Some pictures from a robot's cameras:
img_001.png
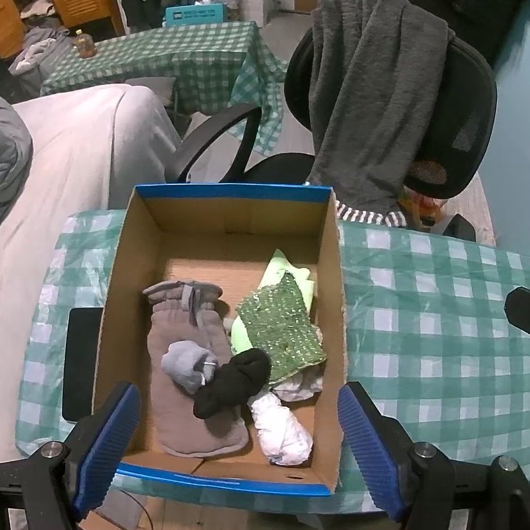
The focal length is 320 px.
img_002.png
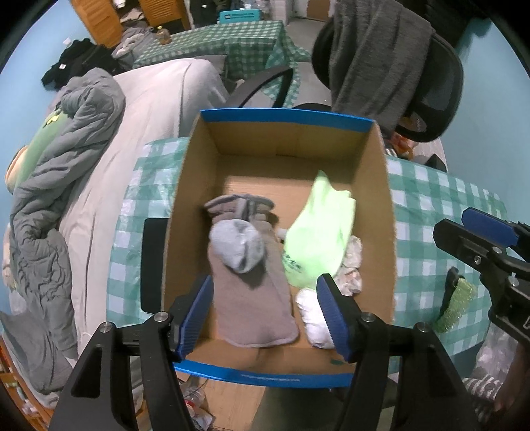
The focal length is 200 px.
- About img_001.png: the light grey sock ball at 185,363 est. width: 5.3cm.
